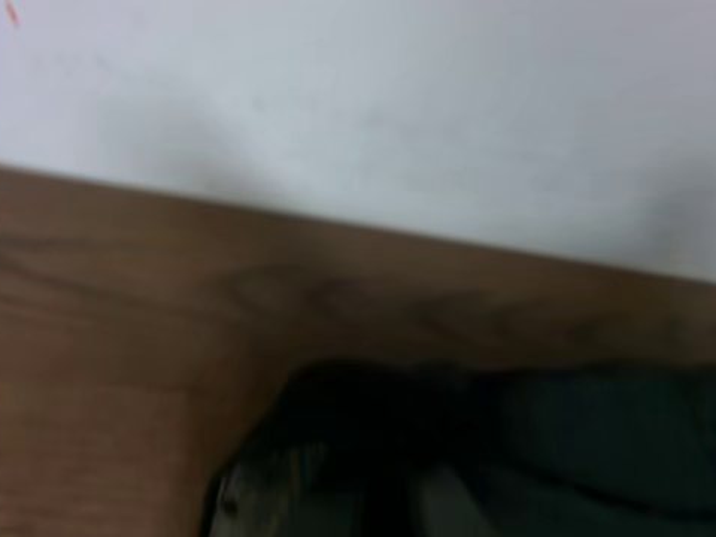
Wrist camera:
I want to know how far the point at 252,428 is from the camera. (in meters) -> 0.410 m.
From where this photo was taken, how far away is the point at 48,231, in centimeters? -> 46.9 cm.
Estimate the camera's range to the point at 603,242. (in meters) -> 0.594 m.
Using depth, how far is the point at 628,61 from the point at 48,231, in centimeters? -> 54.1 cm.
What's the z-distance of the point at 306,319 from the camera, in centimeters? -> 48.3 cm.
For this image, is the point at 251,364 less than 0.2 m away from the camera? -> No.
